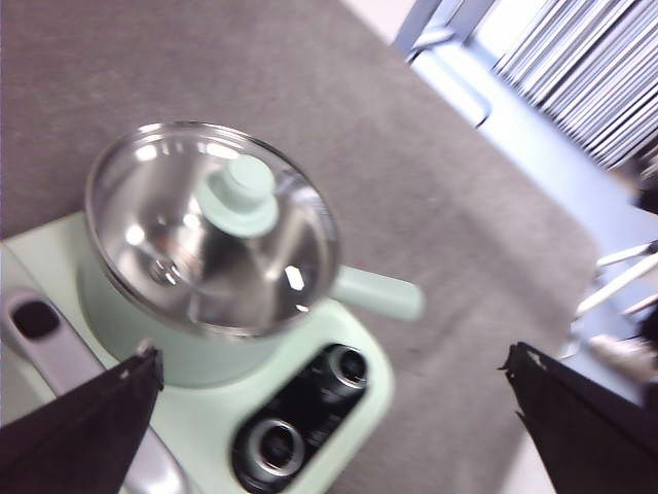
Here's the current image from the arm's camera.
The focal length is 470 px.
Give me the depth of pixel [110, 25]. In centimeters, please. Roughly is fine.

roughly 56 centimeters

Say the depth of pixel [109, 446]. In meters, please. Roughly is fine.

roughly 0.10 meters

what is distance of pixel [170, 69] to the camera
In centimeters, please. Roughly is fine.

roughly 56 centimeters

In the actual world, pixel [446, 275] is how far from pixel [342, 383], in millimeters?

roughly 274 millimeters

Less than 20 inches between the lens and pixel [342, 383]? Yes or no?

yes

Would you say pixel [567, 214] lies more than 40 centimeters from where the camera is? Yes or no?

yes

